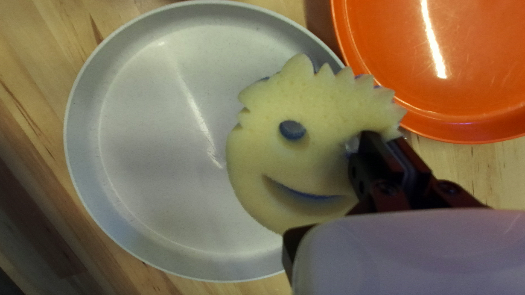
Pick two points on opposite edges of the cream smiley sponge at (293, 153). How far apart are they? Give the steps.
Physical span ~ 9.6 cm
Endpoints: (253, 217), (349, 67)
Span in pixels = sqrt((349 - 253)**2 + (217 - 67)**2) = 178 px
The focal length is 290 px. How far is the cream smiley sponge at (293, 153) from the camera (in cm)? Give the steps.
Depth = focal length * physical span / span in pixels = 290 * 9.6 / 178 = 15.6 cm
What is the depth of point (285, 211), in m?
0.164
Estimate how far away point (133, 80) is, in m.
0.235
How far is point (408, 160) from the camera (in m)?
0.123
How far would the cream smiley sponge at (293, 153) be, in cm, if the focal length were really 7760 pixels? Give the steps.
Depth = focal length * physical span / span in pixels = 7760 * 9.6 / 178 = 418.5 cm
